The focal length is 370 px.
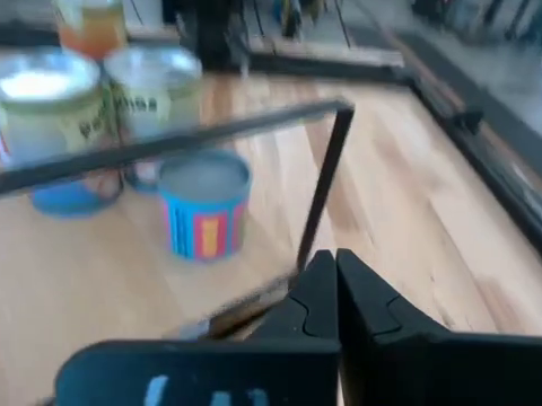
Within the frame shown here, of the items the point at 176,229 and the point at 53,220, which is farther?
the point at 53,220

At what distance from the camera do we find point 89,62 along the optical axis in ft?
0.843

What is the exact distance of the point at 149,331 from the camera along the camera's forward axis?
0.736 ft

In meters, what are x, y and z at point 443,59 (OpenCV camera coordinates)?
(1.675, -1.399, 3.476)

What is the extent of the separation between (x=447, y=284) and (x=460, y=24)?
4.980 m

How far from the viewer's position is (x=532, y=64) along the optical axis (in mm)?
3729

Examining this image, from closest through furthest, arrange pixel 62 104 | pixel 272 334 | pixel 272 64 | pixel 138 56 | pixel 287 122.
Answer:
pixel 272 334 → pixel 287 122 → pixel 62 104 → pixel 138 56 → pixel 272 64

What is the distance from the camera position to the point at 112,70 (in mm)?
260

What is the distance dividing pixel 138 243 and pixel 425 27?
4925mm

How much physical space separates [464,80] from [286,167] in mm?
3342

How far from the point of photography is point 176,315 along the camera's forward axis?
0.233 m

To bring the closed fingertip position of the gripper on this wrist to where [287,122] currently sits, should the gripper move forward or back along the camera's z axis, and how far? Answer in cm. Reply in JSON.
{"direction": "forward", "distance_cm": 5.5}

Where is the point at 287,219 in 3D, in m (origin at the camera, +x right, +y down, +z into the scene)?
(0.017, 0.017, 0.375)

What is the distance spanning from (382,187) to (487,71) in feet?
12.248

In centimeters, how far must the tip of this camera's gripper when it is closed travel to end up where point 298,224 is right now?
26.3

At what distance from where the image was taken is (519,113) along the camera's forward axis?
2.762m

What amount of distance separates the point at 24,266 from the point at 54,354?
0.073 metres

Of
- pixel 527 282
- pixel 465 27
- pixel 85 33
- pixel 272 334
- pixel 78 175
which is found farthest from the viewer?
pixel 465 27

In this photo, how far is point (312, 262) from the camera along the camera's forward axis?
0.095m

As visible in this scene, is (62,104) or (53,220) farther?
(53,220)

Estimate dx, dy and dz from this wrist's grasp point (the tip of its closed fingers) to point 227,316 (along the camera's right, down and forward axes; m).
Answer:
(-0.046, 0.055, 0.136)

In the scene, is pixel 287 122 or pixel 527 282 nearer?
pixel 287 122

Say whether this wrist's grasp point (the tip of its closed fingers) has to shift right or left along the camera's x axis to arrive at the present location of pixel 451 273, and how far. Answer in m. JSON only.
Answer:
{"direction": "right", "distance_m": 0.154}

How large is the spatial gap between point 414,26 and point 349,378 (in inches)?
196.36

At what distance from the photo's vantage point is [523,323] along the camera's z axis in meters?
0.301

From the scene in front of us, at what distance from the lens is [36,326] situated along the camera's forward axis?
8.68 inches

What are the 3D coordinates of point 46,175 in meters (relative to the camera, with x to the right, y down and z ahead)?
(-0.070, -0.009, 0.118)
